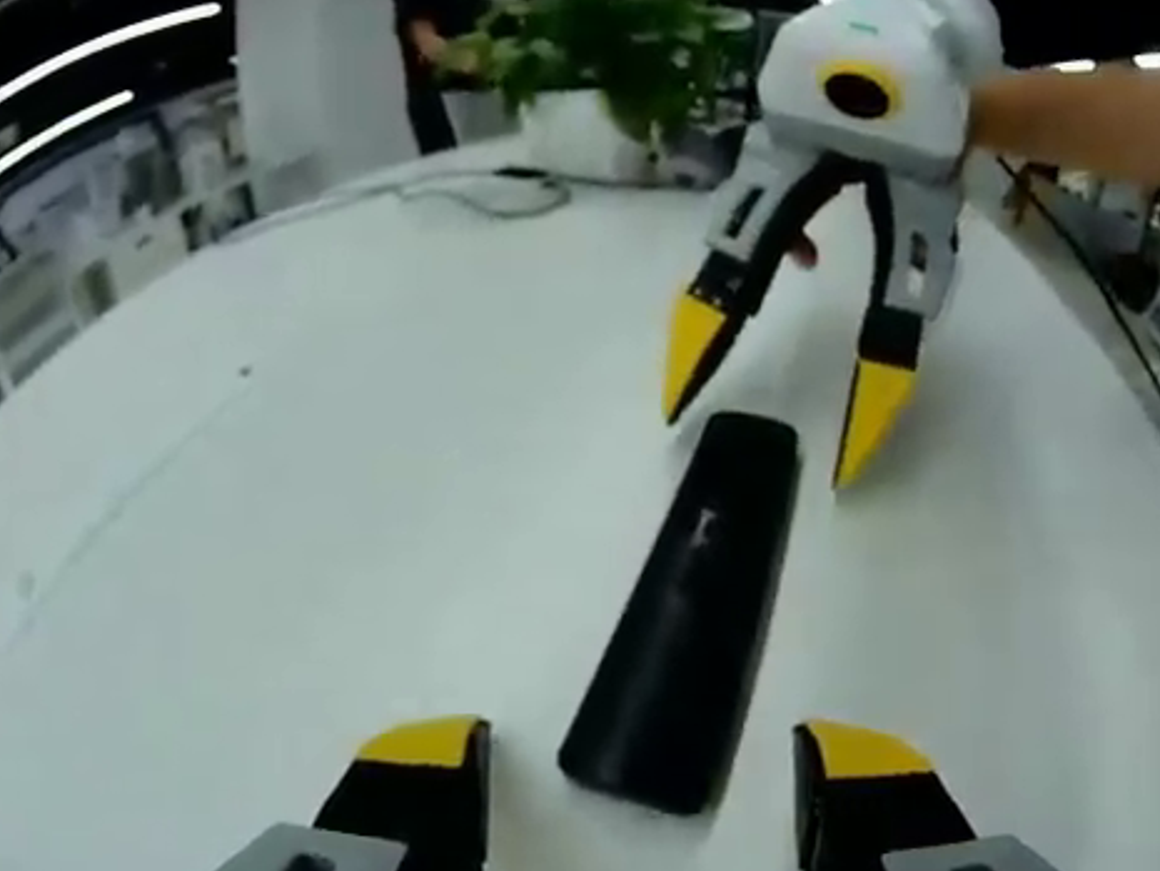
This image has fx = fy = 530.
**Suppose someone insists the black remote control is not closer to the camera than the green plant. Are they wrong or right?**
wrong

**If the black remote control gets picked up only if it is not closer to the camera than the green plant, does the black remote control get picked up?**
no

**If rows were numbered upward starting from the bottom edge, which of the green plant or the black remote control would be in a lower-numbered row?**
the black remote control

